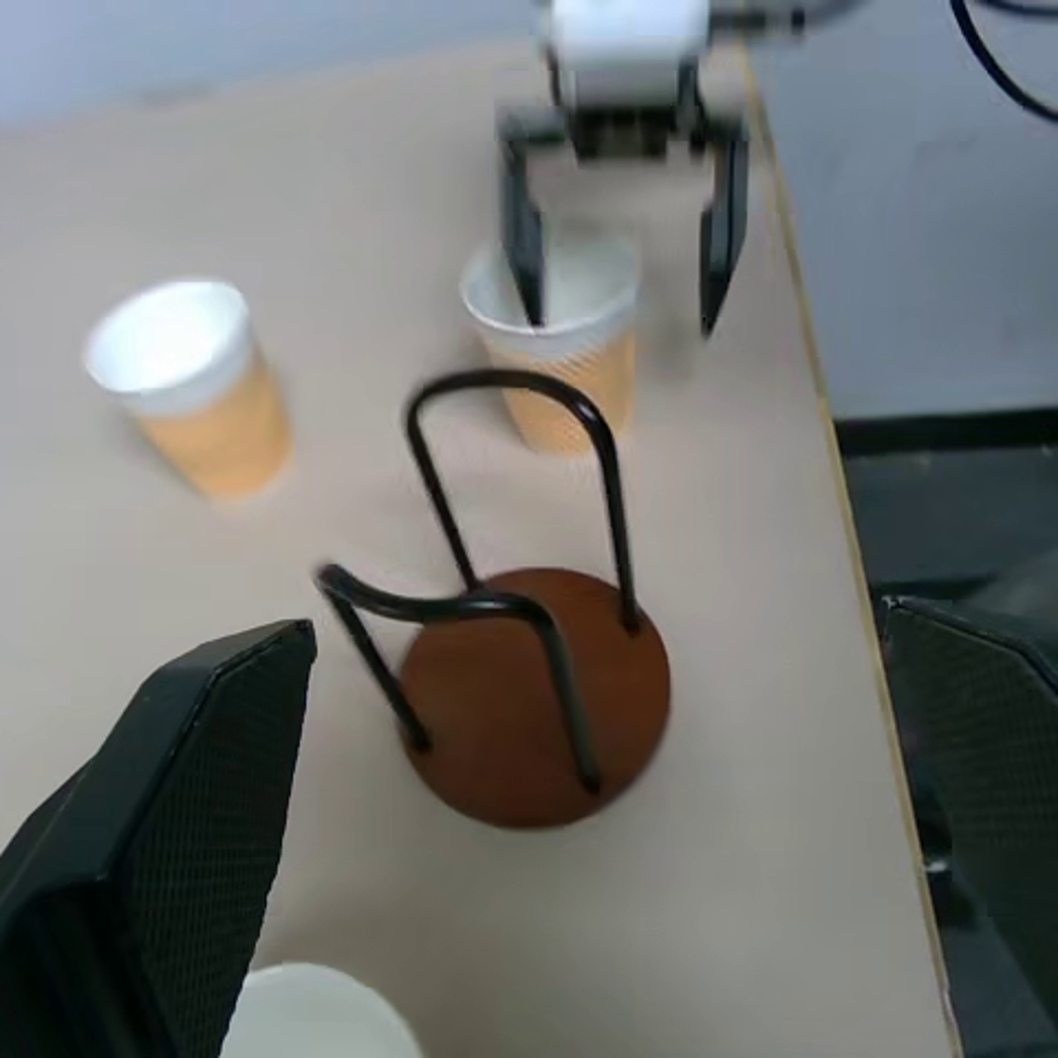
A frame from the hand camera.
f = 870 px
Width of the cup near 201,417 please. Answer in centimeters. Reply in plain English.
In reality, the cup near 201,417 is 6.2 centimeters wide.
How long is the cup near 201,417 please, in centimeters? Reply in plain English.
The estimate for the length of the cup near 201,417 is 9.8 centimeters.
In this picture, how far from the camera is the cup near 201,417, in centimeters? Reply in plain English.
Relative to the camera, the cup near 201,417 sits at a depth of 37.2 centimeters.
